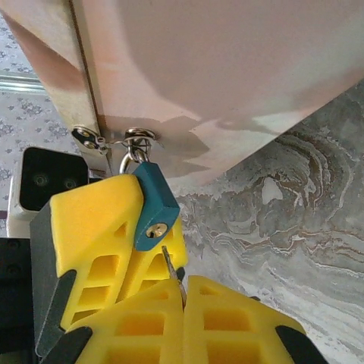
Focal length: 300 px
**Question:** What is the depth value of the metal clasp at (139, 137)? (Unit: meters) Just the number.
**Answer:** 0.120

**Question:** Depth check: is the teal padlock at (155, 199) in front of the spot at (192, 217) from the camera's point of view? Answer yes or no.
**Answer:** yes

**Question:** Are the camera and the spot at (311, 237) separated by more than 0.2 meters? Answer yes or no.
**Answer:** no

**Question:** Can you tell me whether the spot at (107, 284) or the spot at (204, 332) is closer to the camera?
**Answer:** spot at (204, 332)

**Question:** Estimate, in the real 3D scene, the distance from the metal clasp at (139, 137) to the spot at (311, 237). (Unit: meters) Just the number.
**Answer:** 0.112

